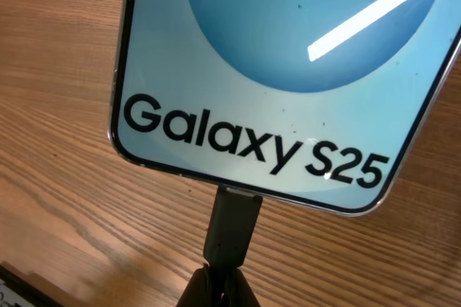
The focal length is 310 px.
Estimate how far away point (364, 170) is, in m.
0.073
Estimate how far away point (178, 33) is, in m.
0.063
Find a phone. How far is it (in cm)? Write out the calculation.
Pixel: (275, 91)
Edge pixels: (111, 107), (430, 107)
Apparent span = 430 - 111 = 319 px
Physical span ≈ 7.1 cm
Distance = focal length · physical span / apparent span = 310 · 7.1 / 319 = 6.9 cm
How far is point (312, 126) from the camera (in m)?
0.070
